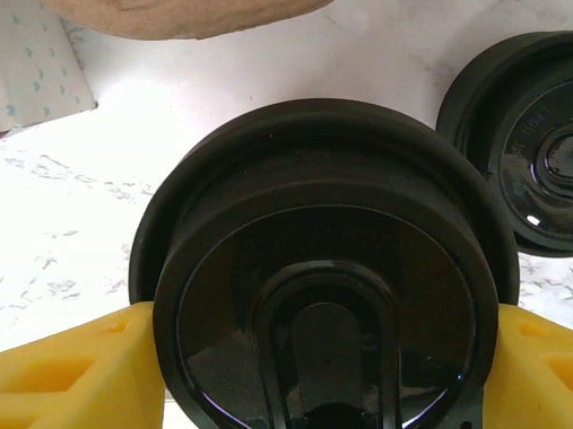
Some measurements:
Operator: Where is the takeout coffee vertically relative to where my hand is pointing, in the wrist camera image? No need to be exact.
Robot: Up 23 millimeters.
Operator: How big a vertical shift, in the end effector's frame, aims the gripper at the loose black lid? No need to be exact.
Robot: Up 10 millimeters.
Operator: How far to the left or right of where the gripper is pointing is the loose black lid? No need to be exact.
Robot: Right 88 millimeters.
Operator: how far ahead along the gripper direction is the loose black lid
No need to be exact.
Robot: Approximately 79 millimeters.
